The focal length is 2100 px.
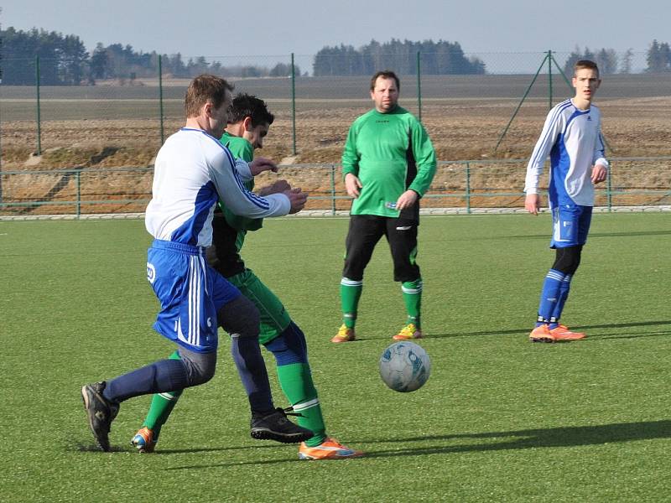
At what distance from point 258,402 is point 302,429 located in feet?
0.74

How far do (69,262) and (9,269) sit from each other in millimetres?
1660

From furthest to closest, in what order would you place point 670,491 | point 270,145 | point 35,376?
1. point 270,145
2. point 35,376
3. point 670,491

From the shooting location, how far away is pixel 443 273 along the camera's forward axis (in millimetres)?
25078

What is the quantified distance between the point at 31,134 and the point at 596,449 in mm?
68847

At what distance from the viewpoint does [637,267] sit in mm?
25062

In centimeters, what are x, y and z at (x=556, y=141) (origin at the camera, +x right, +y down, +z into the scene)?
(165, -82, 1562)

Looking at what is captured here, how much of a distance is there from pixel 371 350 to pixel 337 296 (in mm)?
6112

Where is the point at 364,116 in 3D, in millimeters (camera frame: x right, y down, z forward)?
(226, -1060, 16406)

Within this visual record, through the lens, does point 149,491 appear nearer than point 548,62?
Yes

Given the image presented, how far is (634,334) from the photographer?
15828mm

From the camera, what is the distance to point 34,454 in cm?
989

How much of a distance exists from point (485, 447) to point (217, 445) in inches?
51.5

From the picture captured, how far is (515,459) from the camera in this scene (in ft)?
30.8

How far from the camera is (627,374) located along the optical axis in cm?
1299

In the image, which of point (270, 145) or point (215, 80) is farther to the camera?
point (270, 145)

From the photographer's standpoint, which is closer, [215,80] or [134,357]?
[215,80]

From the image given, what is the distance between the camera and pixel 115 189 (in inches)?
2357

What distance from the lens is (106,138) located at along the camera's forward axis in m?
73.9

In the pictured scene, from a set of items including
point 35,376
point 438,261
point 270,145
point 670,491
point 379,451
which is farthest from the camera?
point 270,145

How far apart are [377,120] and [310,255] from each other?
47.8ft

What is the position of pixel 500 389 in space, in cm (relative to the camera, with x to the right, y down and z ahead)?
(97, 81, 1236)

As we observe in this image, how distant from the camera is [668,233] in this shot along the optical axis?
35.2 meters
